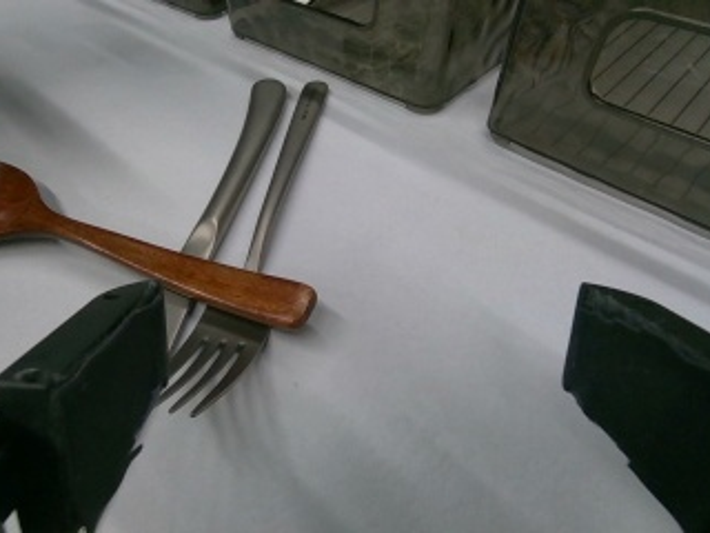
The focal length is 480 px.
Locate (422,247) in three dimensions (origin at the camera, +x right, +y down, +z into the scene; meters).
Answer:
(0.024, -0.007, 0.175)

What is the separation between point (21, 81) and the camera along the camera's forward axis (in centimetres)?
26.0

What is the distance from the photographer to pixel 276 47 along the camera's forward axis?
0.269 metres

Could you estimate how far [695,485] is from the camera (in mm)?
69

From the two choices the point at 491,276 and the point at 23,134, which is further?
the point at 23,134

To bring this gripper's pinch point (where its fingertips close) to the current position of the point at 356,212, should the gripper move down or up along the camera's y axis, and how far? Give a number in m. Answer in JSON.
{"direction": "up", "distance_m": 0.027}

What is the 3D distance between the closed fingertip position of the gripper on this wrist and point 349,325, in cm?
4.2

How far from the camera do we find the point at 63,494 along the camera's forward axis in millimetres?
58

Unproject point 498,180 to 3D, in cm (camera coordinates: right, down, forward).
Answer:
(5.7, -3.4, 19.8)

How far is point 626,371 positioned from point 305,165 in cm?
15.3

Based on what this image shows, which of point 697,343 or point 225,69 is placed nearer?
point 697,343

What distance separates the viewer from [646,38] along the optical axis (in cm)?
27.4

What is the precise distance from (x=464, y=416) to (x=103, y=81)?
0.255 meters

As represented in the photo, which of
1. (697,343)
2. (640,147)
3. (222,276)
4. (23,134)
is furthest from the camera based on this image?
(23,134)

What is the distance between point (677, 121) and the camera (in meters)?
0.222

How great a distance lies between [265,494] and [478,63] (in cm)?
21.2

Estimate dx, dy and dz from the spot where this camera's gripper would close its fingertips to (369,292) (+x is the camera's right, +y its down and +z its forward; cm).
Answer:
(0.5, 0.2, 4.8)

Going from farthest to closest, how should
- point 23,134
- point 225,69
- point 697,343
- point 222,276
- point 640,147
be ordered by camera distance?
point 225,69
point 23,134
point 640,147
point 222,276
point 697,343

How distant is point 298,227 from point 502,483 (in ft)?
0.352

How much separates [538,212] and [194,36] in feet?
0.760

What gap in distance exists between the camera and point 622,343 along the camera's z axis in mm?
81

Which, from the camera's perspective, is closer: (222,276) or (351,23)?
(222,276)

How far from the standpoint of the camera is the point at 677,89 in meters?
0.239

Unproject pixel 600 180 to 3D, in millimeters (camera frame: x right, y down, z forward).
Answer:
(94, -33, 193)

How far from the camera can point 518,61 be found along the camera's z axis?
0.187 m

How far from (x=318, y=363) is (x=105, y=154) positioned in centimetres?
14.8

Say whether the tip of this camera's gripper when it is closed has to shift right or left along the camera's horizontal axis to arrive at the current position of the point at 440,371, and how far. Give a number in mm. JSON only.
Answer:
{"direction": "right", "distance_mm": 25}
